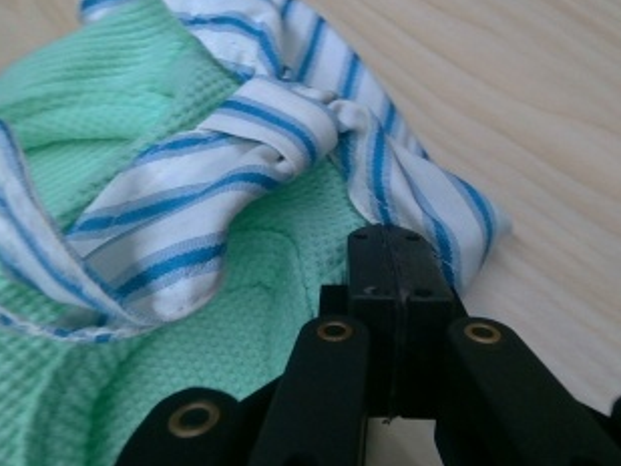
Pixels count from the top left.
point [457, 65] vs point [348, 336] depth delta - 0.074m
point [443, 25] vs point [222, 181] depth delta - 0.062m
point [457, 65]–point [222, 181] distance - 0.097m
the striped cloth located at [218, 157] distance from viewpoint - 0.090m
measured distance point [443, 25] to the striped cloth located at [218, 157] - 0.105m
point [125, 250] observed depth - 0.086m
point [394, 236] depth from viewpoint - 0.092m
